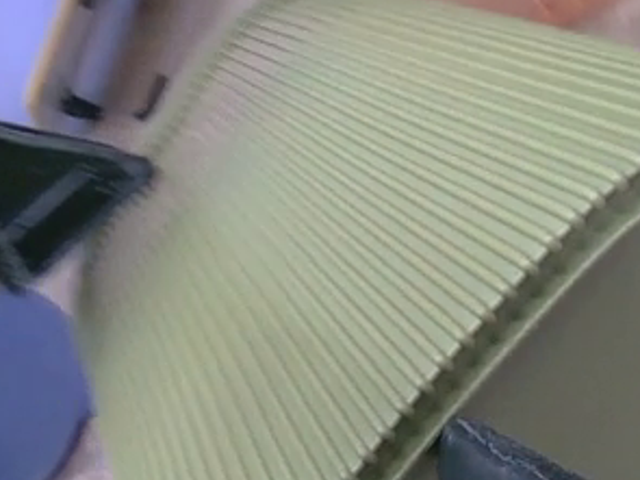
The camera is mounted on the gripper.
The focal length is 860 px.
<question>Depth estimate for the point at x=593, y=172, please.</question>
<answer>Its depth is about 158 mm.</answer>
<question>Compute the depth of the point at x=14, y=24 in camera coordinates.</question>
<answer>Its depth is about 893 mm.</answer>
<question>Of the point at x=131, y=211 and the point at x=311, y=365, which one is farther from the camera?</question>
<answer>My answer is the point at x=131, y=211.</answer>
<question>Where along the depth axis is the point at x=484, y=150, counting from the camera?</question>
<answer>Its depth is about 189 mm.</answer>
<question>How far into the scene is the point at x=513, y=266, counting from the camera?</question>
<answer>155 mm.</answer>
